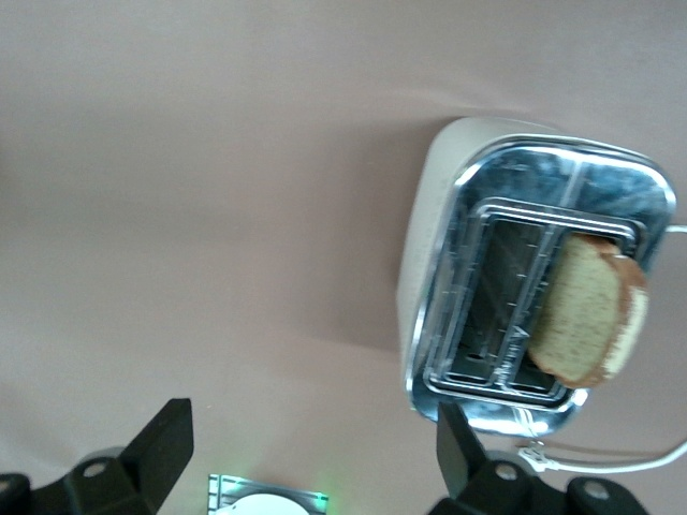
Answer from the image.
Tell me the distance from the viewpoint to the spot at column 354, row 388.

About 57.6 centimeters.

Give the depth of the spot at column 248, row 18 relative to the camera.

About 40.5 centimeters.

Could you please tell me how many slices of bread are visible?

There is one slice of bread.

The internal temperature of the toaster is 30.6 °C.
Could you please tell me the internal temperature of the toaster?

30.6 °C

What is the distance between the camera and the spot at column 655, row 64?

About 39.6 centimeters.

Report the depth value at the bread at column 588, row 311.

About 28.0 centimeters.

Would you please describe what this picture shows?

A toaster with a slice of bread in one slot sits on a plain pale surface, with black gripper parts visible along the bottom edge.

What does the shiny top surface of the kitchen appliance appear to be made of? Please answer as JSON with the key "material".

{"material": "metal"}

